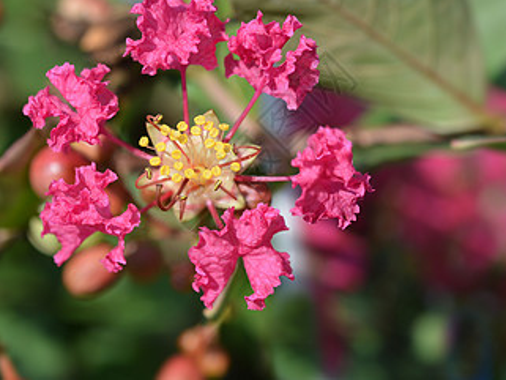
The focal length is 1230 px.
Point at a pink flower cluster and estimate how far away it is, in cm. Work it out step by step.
Pixel: (200, 147)
Endpoints: (43, 90), (358, 207)
Size in the image = √((358 - 43)² + (207 - 90)²) = 336 px
Physical size ≈ 3.5 cm
Distance = focal length × physical size / size in the image = 1230 × 3.5 / 336 = 12.8 cm
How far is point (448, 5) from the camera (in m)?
0.154
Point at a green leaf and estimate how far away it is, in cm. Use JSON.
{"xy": [369, 19], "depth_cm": 14.9}
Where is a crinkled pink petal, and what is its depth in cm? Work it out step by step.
Pixel: (85, 215)
Endpoints: (55, 182), (125, 262)
Size in the image = √((125 - 55)² + (262 - 182)²) = 106 px
Physical size ≈ 1.1 cm
Distance = focal length × physical size / size in the image = 1230 × 1.1 / 106 = 12.8 cm
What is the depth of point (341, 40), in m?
0.148
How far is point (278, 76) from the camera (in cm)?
13.1
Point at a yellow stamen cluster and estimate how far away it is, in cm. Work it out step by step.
Pixel: (193, 150)
Endpoints: (139, 141), (240, 160)
Size in the image = √((240 - 139)² + (160 - 141)²) = 103 px
Physical size ≈ 1.1 cm
Distance = focal length × physical size / size in the image = 1230 × 1.1 / 103 = 13.1 cm
